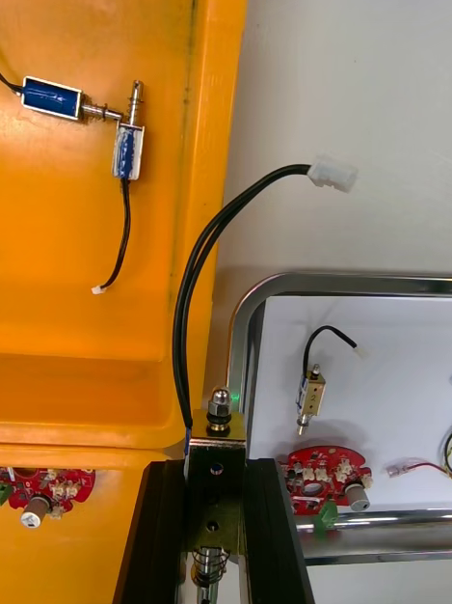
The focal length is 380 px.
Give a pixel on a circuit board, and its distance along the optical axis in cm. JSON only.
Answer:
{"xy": [326, 479], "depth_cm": 31.1}

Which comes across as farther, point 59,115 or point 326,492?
point 326,492

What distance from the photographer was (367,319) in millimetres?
281

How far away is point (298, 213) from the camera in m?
0.250

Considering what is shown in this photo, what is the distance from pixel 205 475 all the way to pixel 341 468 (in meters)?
0.250

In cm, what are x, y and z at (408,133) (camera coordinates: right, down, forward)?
(11.6, -10.7, 24.1)

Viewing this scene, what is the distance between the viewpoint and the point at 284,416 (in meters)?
0.304

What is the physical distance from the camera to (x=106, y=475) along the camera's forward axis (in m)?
0.302

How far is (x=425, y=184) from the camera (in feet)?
0.832

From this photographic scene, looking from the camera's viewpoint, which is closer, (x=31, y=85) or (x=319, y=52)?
(x=31, y=85)

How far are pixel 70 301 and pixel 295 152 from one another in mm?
175

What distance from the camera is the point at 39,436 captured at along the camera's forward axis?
0.210 m

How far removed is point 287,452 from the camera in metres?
0.317

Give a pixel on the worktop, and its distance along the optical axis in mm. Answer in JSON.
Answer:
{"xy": [377, 90], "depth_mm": 229}

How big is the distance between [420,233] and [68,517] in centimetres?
35.5

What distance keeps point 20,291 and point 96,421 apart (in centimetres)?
10.1

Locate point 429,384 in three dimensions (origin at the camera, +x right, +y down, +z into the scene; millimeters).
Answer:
(163, 66, 309)

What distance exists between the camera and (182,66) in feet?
0.690

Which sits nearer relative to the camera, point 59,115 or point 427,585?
point 59,115

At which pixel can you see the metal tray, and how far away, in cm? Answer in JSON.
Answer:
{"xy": [241, 321], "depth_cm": 24.2}
